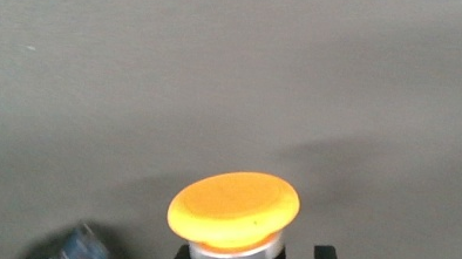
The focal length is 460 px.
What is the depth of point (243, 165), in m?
0.219
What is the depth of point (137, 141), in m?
0.212
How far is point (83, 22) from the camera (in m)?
0.198
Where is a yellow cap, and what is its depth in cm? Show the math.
Position in the image: (233, 210)
Endpoints: (168, 212), (297, 212)
Span in pixels = 297 − 168 = 129 px
True span ≈ 3.8 cm
Distance = focal length × true span ÷ span in pixels = 460 × 3.8 ÷ 129 = 13.6 cm
